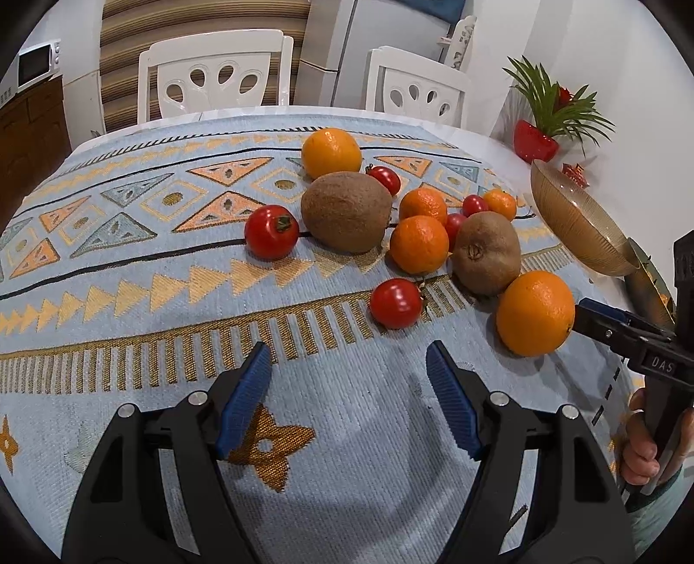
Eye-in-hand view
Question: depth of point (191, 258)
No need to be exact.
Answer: Depth: 15 cm.

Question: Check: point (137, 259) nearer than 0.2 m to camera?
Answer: Yep.

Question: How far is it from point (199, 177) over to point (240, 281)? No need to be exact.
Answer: About 13 cm.

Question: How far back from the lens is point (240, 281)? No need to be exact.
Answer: Somewhere near 15 cm.

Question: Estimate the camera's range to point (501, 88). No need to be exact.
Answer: Maybe 57 cm.

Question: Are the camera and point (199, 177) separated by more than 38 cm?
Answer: Nope.

